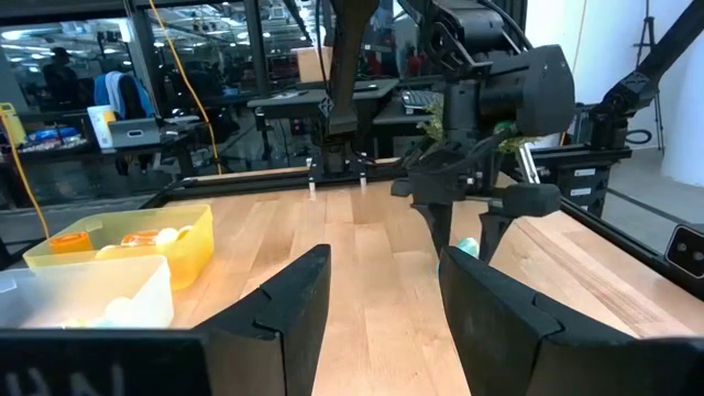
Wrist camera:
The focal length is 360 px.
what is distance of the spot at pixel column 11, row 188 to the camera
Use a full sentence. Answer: The camera is separated from the spot at pixel column 11, row 188 by 326 cm.
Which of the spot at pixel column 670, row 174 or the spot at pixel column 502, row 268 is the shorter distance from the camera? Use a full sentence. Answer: Comparing the spot at pixel column 670, row 174 and the spot at pixel column 502, row 268, the smaller distance from the camera belongs to the spot at pixel column 502, row 268.
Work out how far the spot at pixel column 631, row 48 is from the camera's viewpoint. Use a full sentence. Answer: The spot at pixel column 631, row 48 sits 312 cm from the camera.
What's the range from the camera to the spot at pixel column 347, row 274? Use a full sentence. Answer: The range from the camera to the spot at pixel column 347, row 274 is 46 cm.
